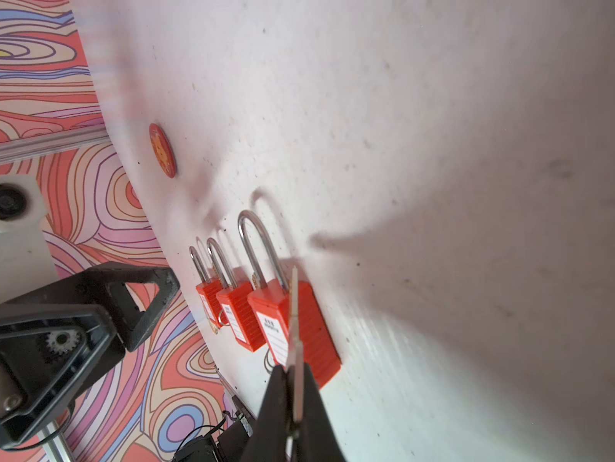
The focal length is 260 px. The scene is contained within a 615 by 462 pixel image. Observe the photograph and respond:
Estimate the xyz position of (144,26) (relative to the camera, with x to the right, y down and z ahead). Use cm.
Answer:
(-11.1, -13.0, 16.6)

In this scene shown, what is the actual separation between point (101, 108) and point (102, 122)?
170mm

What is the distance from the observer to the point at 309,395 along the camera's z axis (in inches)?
2.96

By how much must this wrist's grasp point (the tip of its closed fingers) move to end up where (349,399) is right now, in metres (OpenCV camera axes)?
(0.030, 0.034, 0.046)

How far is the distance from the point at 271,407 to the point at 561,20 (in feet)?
0.30

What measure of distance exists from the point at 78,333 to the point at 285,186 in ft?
0.40

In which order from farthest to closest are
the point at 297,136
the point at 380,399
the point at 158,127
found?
the point at 158,127 → the point at 380,399 → the point at 297,136

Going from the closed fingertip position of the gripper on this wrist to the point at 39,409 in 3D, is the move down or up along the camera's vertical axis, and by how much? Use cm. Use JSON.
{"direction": "down", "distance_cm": 3.4}

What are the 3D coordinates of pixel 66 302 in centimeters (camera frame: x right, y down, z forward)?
(-16.6, 4.6, 16.4)

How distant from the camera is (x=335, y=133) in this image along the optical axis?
0.258 ft

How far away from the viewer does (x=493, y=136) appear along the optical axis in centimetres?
5.1

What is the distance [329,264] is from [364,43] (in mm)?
71

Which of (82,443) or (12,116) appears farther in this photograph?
(82,443)

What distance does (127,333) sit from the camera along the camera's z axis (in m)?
0.18

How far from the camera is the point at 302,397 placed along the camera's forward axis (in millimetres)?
73

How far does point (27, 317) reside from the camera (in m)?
0.11

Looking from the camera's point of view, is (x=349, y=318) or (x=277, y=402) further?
(x=349, y=318)

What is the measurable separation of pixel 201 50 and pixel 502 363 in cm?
15.8

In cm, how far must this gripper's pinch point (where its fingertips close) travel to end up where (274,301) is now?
3.3

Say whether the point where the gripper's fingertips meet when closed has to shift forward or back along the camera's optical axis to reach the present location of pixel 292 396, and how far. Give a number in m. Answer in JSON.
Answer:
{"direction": "back", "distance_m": 0.018}

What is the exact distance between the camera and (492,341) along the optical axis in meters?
0.07

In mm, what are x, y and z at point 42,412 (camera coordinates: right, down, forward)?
(-134, 86, 119)

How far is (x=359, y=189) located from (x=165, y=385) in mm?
848

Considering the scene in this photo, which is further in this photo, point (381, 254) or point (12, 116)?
point (12, 116)

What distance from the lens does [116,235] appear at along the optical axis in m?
0.70

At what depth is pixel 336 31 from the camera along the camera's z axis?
0.07 metres

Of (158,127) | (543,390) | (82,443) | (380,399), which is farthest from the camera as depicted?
(82,443)
